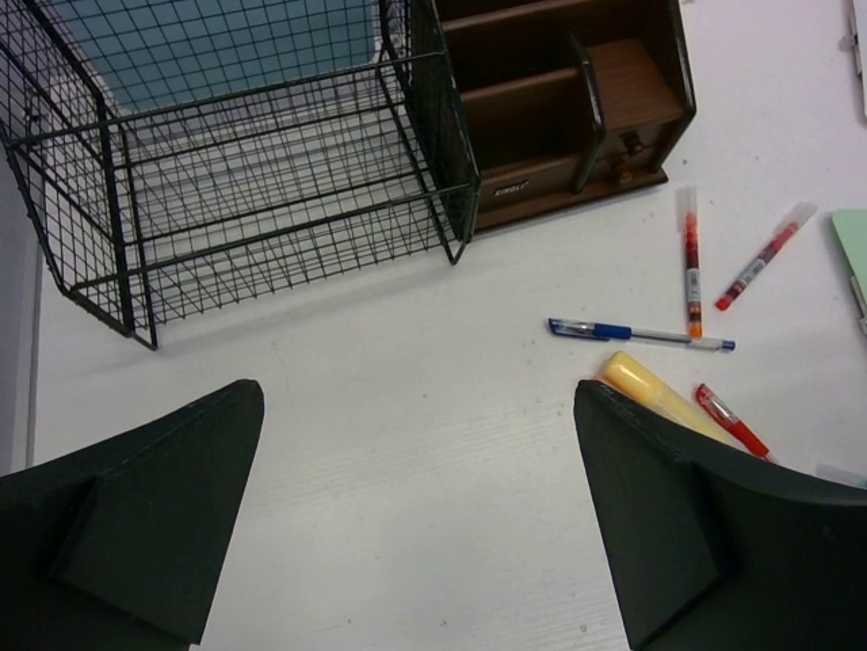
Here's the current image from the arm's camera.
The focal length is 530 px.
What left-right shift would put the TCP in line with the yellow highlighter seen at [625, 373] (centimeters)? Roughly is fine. 15 centimeters to the right
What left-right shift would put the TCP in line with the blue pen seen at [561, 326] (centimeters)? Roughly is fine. 10 centimeters to the right
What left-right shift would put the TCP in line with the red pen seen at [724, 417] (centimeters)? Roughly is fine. 22 centimeters to the right
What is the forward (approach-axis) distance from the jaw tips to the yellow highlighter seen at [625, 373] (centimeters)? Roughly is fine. 14 centimeters
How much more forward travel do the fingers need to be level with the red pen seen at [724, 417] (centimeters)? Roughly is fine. 12 centimeters
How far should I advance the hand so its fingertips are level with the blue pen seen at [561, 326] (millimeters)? 186 millimeters
